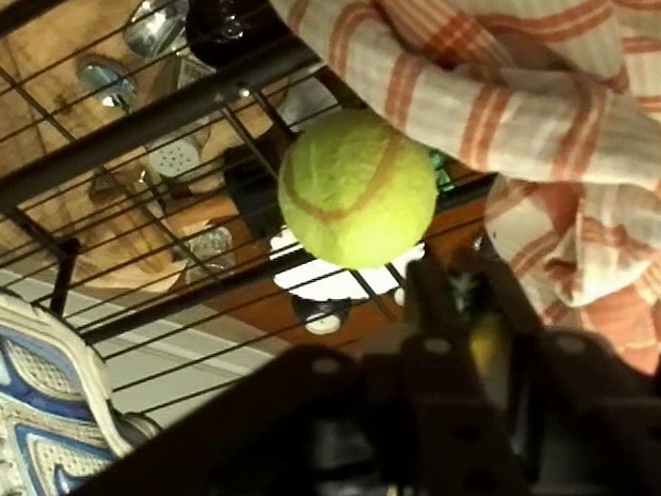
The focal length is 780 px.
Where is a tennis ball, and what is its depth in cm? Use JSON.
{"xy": [355, 184], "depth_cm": 28.5}
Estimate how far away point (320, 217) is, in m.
0.29
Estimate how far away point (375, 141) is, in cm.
28.9
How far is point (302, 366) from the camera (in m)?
0.12
